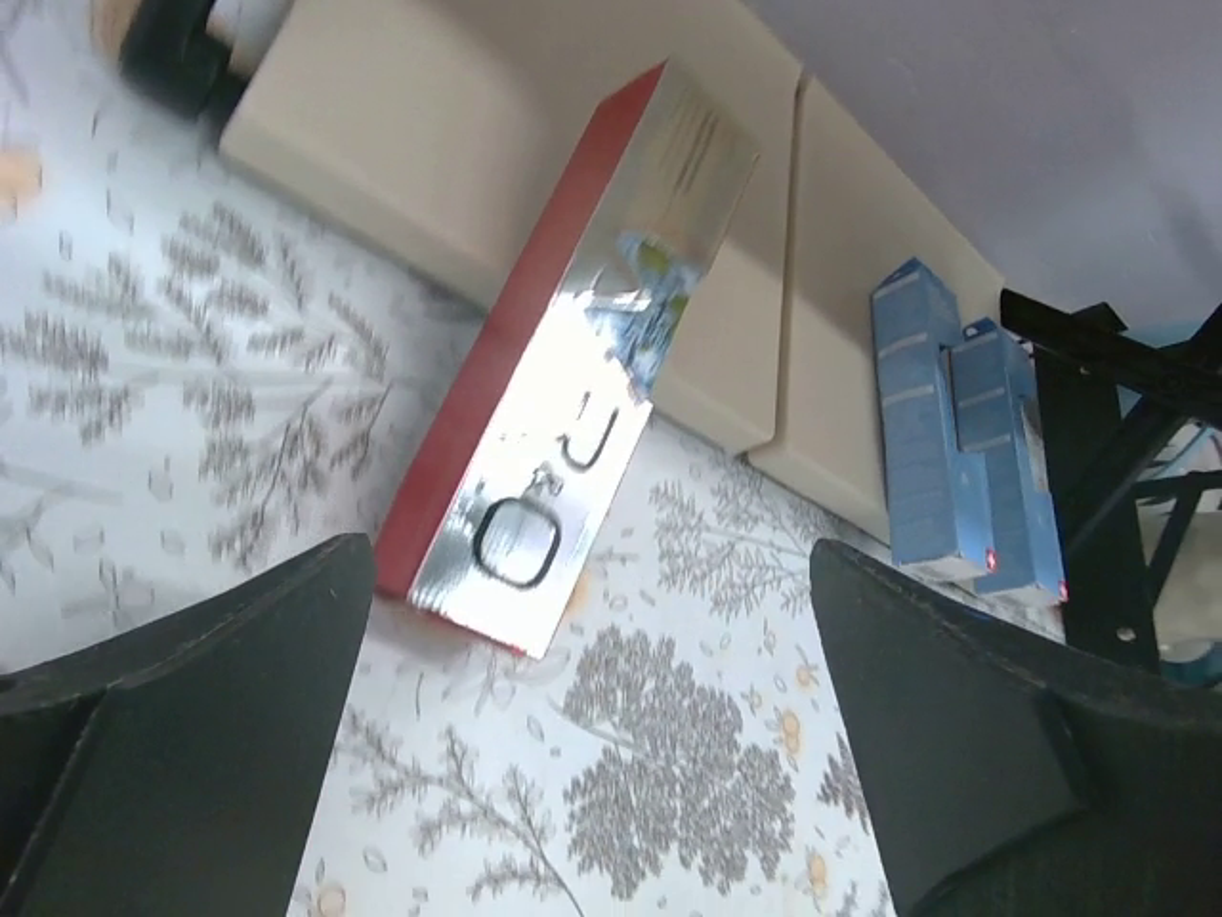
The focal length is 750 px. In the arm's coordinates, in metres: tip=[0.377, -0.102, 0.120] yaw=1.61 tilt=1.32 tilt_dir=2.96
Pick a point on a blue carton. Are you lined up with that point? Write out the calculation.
Blue carton: pixel (936, 478)
Going straight down, the gripper lands at: (438, 596)
Offset right in the picture ≈ 0.240 m
Offset up in the picture ≈ 0.082 m
Picture right, in the arm's axes = (cos(yaw), sin(yaw)) = (cos(1.61), sin(1.61)) = (-0.039, 0.999)
Picture up, in the arm's axes = (-sin(yaw), cos(yaw)) = (-0.999, -0.039)
Move = offset right * picture right + offset up * picture up = 0.240 * (-0.039, 0.999) + 0.082 * (-0.999, -0.039) = (-0.091, 0.237) m
Target = tip + move = (0.377, -0.102) + (-0.091, 0.237) = (0.286, 0.135) m
Length of the move = sqrt((-0.091)^2 + 0.237^2) = 0.254 m
Lined up (within 0.02 m)? 0.254 >= 0.02, so no
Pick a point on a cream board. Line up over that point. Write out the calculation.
Cream board: pixel (422, 123)
Going straight down, the gripper lands at: (438, 596)
Offset right in the picture ≈ -0.016 m
Offset up in the picture ≈ 0.151 m
Picture right, in the arm's axes = (cos(yaw), sin(yaw)) = (cos(1.61), sin(1.61)) = (-0.039, 0.999)
Picture up, in the arm's axes = (-sin(yaw), cos(yaw)) = (-0.999, -0.039)
Move = offset right * picture right + offset up * picture up = -0.016 * (-0.039, 0.999) + 0.151 * (-0.999, -0.039) = (-0.150, -0.022) m
Target = tip + move = (0.377, -0.102) + (-0.150, -0.022) = (0.227, -0.124) m
Length of the move = sqrt((-0.150)^2 + (-0.022)^2) = 0.152 m
Already lined up (within 0.02 m)? 0.152 >= 0.02, so no
